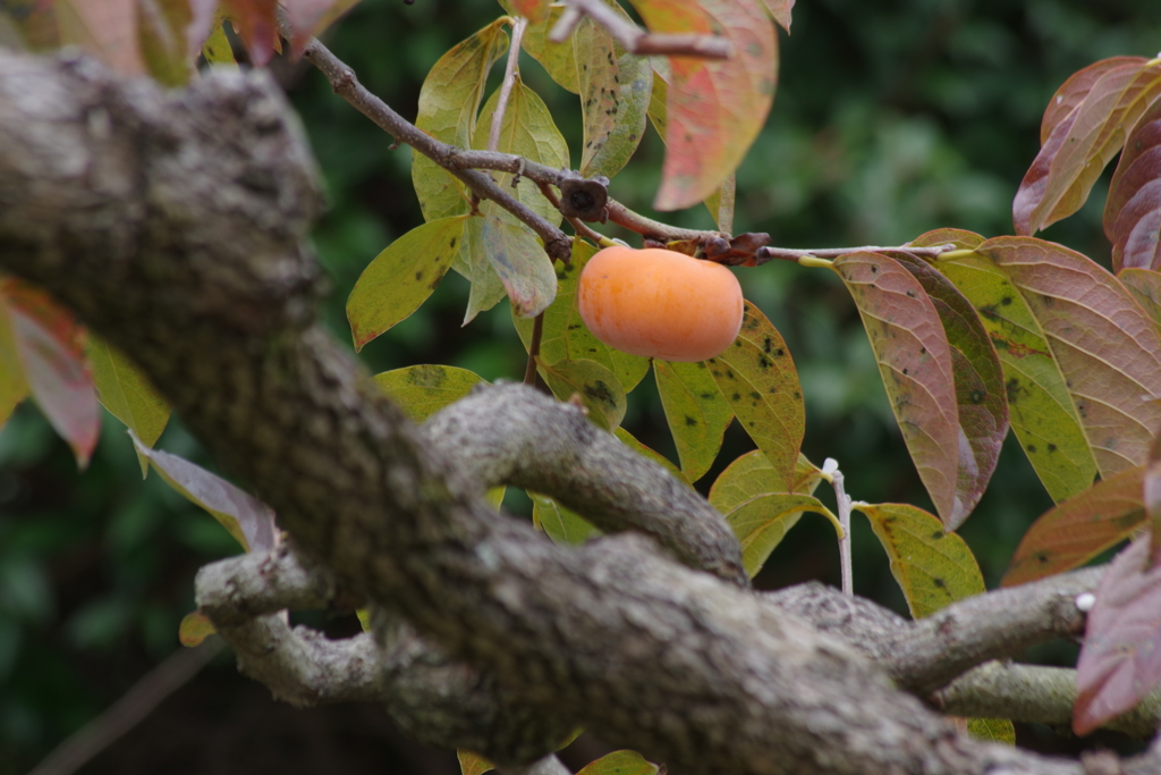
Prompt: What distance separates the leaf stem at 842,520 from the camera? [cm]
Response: 63.8

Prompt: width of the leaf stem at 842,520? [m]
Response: 0.005

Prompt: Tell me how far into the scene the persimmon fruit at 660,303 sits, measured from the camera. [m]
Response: 0.558

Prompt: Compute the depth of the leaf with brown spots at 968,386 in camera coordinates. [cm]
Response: 59.0

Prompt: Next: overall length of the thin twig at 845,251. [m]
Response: 0.082

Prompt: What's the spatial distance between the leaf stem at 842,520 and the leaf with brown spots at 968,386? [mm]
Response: 88

